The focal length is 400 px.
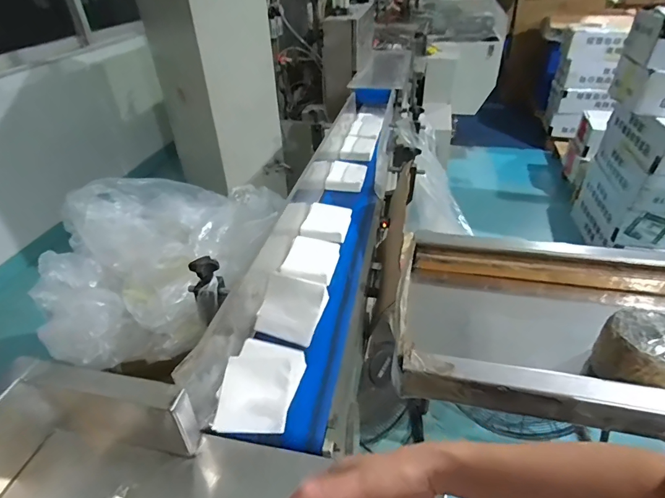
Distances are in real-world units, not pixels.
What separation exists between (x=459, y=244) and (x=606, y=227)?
192.0cm

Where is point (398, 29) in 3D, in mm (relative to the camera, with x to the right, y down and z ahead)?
(358, -1213, 2246)

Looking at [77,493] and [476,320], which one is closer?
[77,493]

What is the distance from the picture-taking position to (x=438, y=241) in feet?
2.350

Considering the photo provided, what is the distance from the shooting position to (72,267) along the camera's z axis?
1019 millimetres

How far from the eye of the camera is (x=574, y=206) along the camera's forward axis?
2.418m

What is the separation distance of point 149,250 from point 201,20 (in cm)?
89.0

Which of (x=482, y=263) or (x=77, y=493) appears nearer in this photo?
(x=77, y=493)

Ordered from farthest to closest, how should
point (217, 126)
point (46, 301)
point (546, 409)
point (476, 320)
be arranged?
point (217, 126), point (46, 301), point (476, 320), point (546, 409)

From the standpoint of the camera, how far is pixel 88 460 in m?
0.516

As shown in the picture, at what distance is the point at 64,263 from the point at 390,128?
0.993 metres

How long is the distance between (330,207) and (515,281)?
40.8 cm

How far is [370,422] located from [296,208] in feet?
2.768

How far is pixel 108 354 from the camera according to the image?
2.808 ft

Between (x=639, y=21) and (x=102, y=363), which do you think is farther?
(x=639, y=21)

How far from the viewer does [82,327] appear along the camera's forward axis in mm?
801

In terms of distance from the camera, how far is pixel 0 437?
0.455 meters

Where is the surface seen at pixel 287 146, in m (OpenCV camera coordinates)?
(-0.280, -0.627, 2.460)

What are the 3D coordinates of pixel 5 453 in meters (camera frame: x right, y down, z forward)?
(-0.382, 0.239, 0.458)

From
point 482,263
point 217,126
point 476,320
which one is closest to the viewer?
point 476,320

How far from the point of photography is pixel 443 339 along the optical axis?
0.660 meters

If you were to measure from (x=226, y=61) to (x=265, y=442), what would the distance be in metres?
1.466

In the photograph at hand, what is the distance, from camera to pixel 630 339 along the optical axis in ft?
1.585
